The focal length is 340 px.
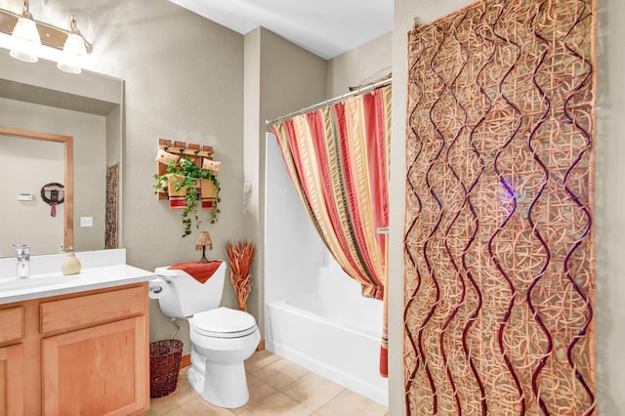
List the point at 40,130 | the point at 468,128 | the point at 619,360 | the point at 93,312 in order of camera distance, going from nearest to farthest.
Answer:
the point at 619,360 < the point at 468,128 < the point at 93,312 < the point at 40,130

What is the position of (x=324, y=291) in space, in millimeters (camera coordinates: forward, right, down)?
(3174, 115, 787)

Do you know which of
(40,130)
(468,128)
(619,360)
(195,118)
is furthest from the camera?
(195,118)

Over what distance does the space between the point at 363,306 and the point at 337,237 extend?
0.83m

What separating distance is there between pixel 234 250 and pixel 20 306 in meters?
1.47

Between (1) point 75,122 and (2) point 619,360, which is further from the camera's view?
(1) point 75,122

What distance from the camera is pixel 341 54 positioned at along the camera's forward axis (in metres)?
3.23

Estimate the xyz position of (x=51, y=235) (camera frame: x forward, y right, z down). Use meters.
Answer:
(1.97, -1.53, 0.16)

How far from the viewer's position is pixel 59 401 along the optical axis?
5.02ft

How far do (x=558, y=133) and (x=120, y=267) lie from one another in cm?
235

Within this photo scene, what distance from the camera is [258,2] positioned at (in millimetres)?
2439

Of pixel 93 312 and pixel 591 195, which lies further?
pixel 93 312

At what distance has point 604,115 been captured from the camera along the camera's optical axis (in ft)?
3.46

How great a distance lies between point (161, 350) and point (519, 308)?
2.19 meters

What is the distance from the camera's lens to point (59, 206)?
2.01m

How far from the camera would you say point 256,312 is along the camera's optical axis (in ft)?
9.36

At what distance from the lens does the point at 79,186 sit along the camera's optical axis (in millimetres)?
2080

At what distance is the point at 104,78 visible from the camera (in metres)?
2.13

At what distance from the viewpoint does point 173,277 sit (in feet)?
7.32

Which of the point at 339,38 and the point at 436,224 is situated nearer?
the point at 436,224

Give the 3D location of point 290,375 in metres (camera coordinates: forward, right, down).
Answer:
(2.40, -0.16, 1.19)

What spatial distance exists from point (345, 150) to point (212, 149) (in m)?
1.07

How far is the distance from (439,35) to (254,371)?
7.82 feet
